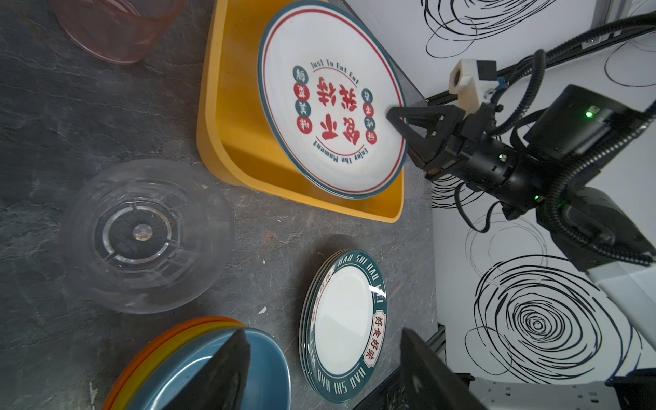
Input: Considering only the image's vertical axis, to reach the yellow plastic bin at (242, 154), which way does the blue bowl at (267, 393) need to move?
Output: up
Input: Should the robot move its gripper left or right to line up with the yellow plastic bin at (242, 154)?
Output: left
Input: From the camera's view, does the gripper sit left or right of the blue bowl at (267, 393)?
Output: right
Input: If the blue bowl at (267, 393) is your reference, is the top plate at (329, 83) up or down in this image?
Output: up
